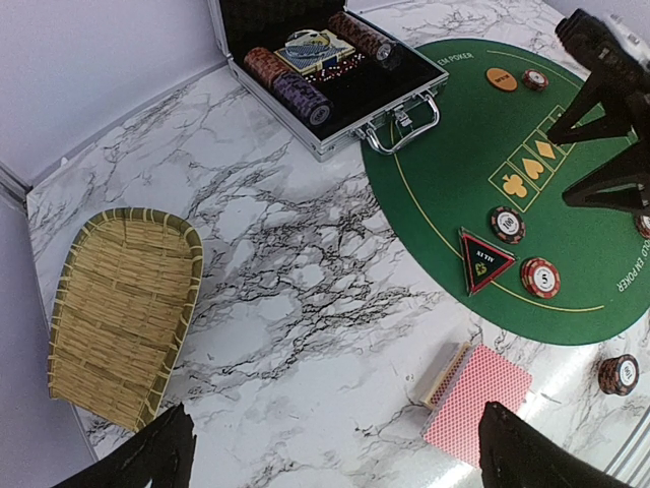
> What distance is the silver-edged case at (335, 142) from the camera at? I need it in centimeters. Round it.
35 centimeters or so.
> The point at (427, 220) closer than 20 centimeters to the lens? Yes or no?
no
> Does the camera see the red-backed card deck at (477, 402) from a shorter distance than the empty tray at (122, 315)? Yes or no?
yes
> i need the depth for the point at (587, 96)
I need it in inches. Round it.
It's roughly 7 inches from the lens.
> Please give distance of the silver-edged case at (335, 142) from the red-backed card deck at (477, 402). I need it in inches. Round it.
The distance is about 11 inches.
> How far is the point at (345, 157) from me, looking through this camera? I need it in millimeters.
368 millimeters from the camera.
